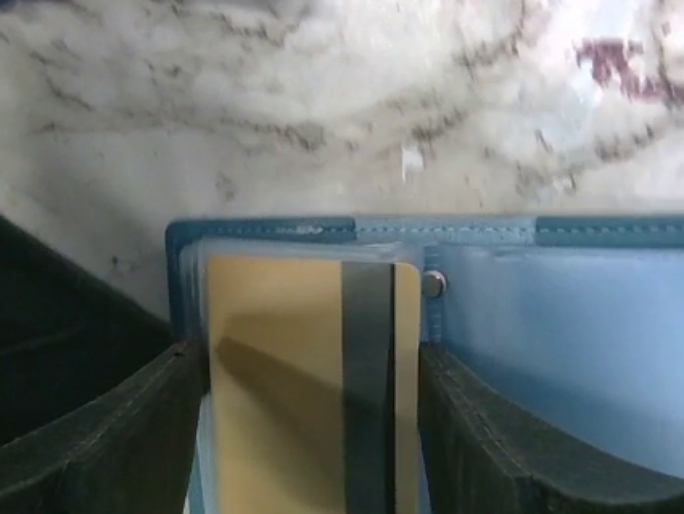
<question>How far away from the viewer does the holder at (647, 353) sit? Tell me briefly.</question>
<answer>13.2 centimetres from the camera.</answer>
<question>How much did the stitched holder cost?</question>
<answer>Can't tell from the photo.</answer>
<question>Give an estimate of the distance between the worktop at (454, 47) and the holder at (647, 353). Tell me briefly.</question>
<answer>Best guess: 7.9 centimetres.</answer>
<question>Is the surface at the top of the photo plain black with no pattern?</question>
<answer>No, it's pale with marbled veining.</answer>
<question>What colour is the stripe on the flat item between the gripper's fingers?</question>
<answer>The stripe is dark grey to black.</answer>
<question>how far apart the spot at (285, 419) and the point at (422, 385)
Tell me briefly.</question>
<answer>It's about 3.7 centimetres.</answer>
